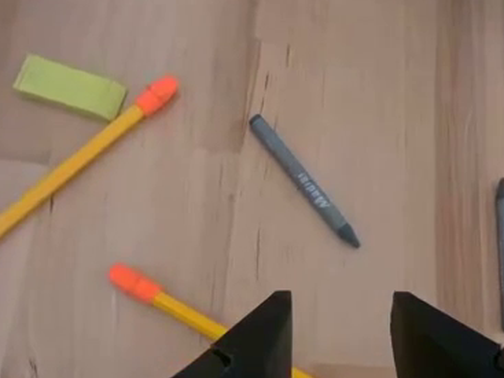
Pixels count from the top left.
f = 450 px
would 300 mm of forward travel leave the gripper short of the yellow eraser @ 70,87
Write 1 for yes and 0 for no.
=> 0
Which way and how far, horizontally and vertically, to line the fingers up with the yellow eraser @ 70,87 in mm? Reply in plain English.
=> 128 mm left and 46 mm up should do it.
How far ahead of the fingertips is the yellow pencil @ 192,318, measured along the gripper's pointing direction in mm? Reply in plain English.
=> Still 83 mm.
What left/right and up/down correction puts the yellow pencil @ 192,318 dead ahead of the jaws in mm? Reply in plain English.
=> Needs 62 mm left and 53 mm down to point at the yellow pencil @ 192,318.
